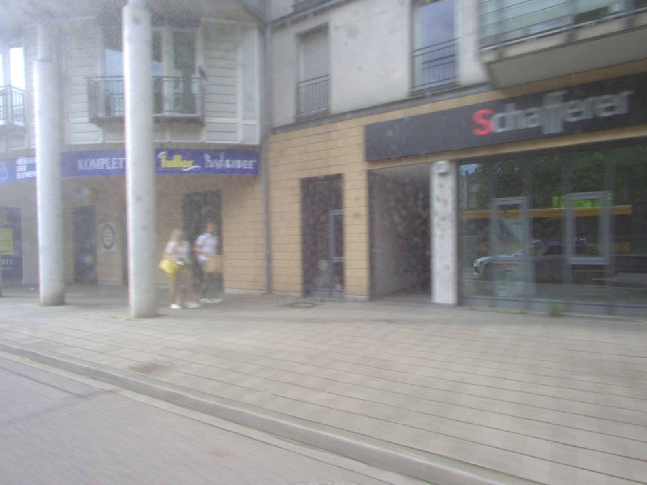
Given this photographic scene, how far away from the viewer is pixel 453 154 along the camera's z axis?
8.19 m

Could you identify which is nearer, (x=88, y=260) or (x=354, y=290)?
(x=354, y=290)

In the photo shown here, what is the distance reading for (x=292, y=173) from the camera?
10367 mm

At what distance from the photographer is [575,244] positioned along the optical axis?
24.2ft

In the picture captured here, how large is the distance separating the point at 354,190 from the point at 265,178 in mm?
2667

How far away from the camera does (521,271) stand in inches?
356

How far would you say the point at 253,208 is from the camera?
11096 millimetres

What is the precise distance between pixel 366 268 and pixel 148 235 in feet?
15.5

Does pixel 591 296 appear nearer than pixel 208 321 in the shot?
No

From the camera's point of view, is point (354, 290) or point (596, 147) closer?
point (596, 147)

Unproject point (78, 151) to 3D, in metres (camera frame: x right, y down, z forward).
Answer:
(-6.38, -2.27, 10.40)

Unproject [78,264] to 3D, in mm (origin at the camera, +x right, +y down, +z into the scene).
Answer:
(-10135, 878, 16482)

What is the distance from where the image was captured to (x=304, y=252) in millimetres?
10401

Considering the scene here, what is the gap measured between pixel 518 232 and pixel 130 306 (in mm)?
9119

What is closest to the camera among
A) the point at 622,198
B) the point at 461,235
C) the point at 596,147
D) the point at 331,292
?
the point at 596,147

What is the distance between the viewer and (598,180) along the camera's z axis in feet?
40.9

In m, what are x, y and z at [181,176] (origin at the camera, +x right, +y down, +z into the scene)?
(-4.51, -2.01, 12.68)

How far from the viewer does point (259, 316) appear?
7858mm

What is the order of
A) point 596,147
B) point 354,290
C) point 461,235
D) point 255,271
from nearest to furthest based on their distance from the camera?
point 596,147, point 461,235, point 354,290, point 255,271

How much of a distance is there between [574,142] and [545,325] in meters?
3.19

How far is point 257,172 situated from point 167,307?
4088 mm

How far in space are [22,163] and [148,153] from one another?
572cm

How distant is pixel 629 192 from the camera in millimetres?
13698
